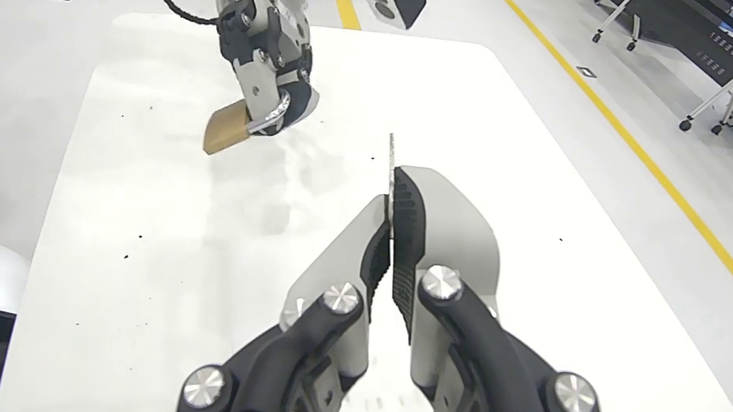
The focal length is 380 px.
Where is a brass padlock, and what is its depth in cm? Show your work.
Location: (224, 128)
Endpoints: (203, 138), (249, 117)
Size in the image = sqrt((249 - 203)**2 + (138 - 117)**2) = 51 px
Actual size ~ 3.7 cm
Distance from the camera = focal length * actual size / size in the image = 380 * 3.7 / 51 = 27.6 cm
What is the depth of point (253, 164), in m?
0.397
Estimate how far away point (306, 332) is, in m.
0.078
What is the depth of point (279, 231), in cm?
35.3
